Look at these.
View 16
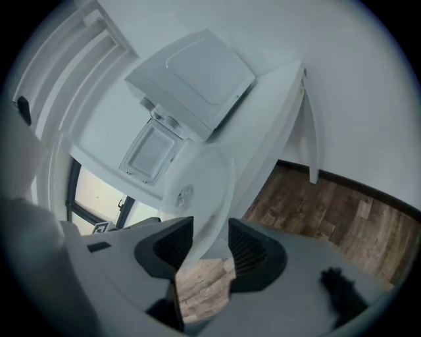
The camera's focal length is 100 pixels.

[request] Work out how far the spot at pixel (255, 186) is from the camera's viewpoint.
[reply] 14.6 centimeters
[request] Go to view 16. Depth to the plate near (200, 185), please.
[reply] 19.0 centimeters
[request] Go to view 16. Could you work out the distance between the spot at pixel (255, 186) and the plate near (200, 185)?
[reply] 9.9 centimeters
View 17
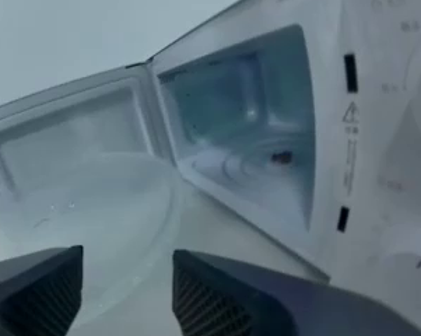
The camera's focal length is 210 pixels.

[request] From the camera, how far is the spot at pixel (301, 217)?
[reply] 24.1 centimeters
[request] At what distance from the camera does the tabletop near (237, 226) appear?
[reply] 31.6 centimeters
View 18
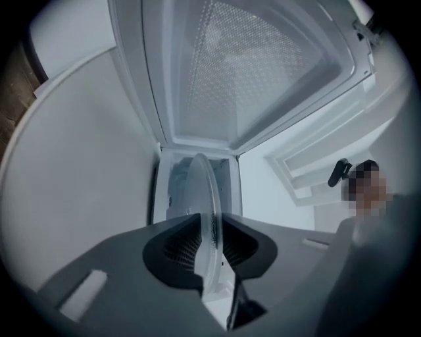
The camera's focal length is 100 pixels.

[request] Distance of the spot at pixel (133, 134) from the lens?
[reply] 13.4 centimeters
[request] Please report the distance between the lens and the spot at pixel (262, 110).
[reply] 12.2 centimeters
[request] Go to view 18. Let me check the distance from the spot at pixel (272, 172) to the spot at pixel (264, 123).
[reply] 89.5 centimeters
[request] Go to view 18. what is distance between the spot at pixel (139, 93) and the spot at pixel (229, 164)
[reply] 26.9 centimeters
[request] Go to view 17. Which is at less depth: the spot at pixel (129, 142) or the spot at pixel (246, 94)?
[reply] The spot at pixel (129, 142)
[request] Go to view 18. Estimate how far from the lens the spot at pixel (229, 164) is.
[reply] 29.8 centimeters
